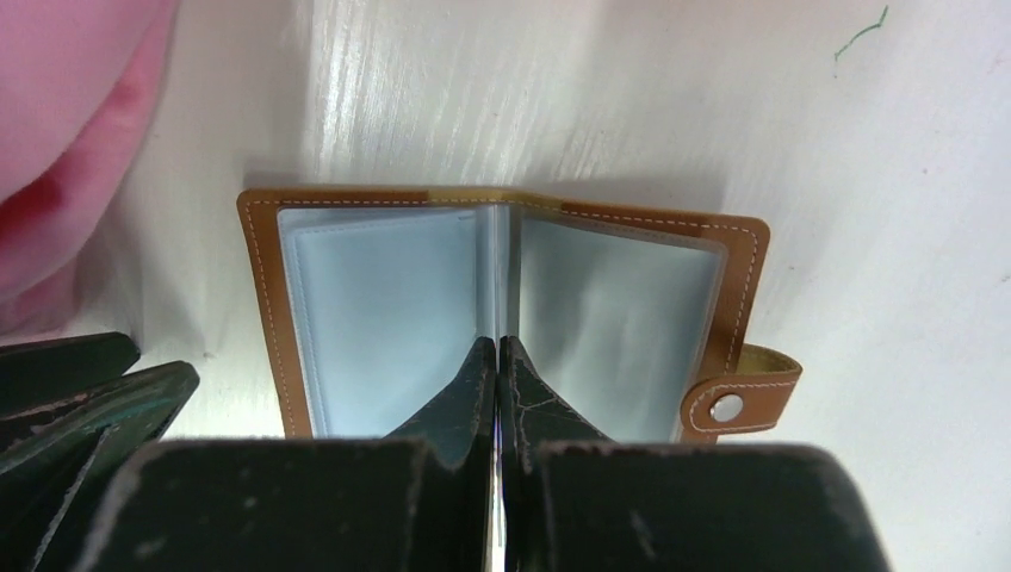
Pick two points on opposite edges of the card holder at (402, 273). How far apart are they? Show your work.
True size ≈ 15.5 cm
Opposite edges: (262, 310), (748, 318)
Size in pixels = √((748 - 262)² + (318 - 310)²) = 486 px
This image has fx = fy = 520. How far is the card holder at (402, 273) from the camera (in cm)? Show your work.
Distance from the camera = focal length × true size / size in pixels = 520 × 15.5 / 486 = 16.6 cm
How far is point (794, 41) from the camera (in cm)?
14.5
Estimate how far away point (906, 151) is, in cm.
15.9
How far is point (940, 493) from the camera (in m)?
0.22
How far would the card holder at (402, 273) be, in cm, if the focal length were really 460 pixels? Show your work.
Distance from the camera = focal length × true size / size in pixels = 460 × 15.5 / 486 = 14.7 cm
